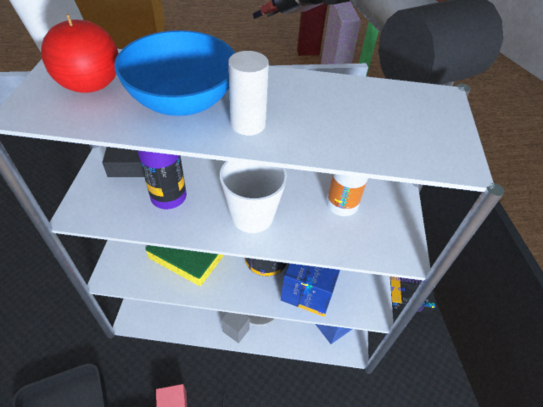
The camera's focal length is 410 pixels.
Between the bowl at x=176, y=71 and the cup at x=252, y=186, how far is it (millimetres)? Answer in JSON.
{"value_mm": 175}

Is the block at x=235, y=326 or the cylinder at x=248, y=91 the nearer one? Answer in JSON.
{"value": "cylinder"}

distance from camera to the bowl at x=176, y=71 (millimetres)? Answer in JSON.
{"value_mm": 452}

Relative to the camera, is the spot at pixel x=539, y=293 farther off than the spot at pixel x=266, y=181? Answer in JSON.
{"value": true}

